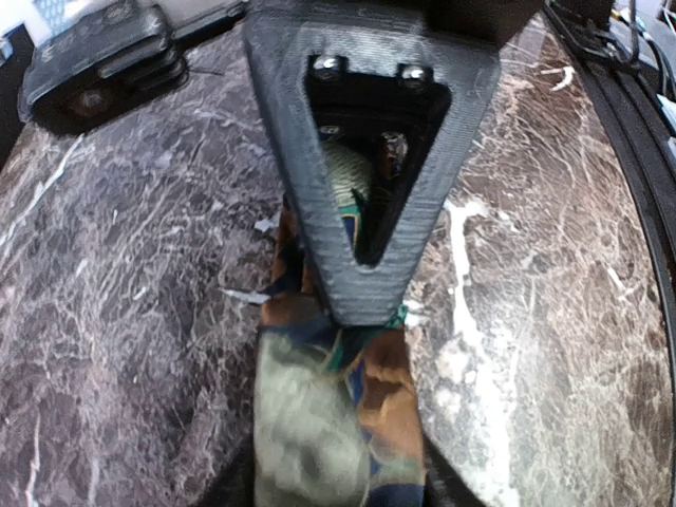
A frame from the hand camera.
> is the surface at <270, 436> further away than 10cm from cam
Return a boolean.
false
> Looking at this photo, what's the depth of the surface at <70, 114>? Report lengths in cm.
9.0
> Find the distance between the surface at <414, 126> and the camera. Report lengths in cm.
9.9
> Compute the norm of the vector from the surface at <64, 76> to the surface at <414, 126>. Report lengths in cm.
10.2
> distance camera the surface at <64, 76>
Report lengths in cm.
7.3
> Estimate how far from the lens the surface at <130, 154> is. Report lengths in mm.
179
